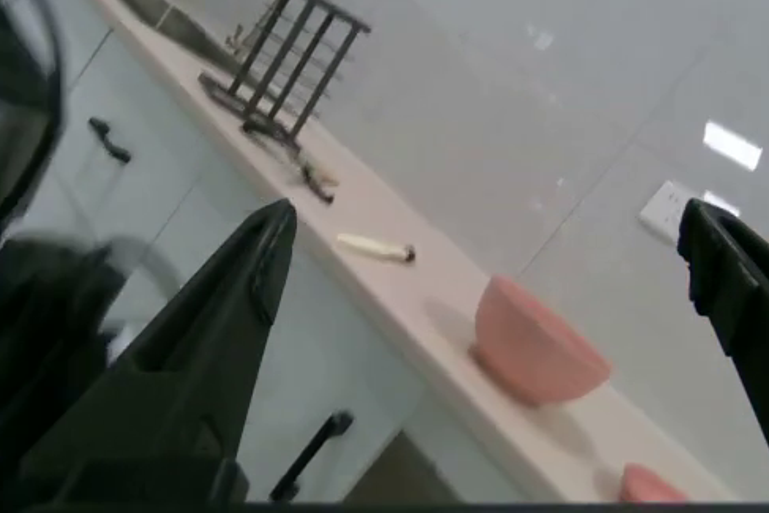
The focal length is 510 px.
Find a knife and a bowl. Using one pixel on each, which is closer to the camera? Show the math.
Knife: pixel (373, 247), depth: about 54.9 cm
Bowl: pixel (537, 352), depth: about 43.0 cm
Compare the depths: 43.0 < 54.9
Closer: bowl
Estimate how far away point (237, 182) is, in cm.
58.4
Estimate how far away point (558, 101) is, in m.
1.094
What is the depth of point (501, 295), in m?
0.460
